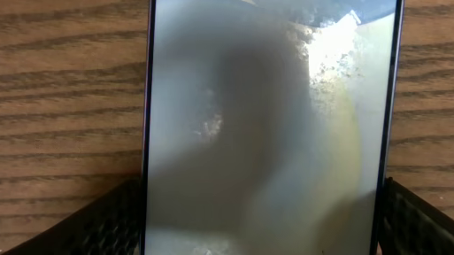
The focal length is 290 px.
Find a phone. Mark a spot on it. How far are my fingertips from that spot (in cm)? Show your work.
Where the fingertips would meet: at (250, 198), depth ≈ 9.5 cm
Phone: at (274, 26), depth ≈ 8.7 cm
Forward = object depth - fingertip depth = 8.7 - 9.5 = -0.8 cm
Right of the fingertips ≈ 0.8 cm
Down from the fingertips ≈ -5.5 cm
Total distance = √(forward² + right² + down²) = √((-0.8)² + 0.8² + (-5.5)²) = 5.6 cm
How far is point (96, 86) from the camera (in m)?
0.095
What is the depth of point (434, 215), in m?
0.069
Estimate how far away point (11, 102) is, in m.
0.096
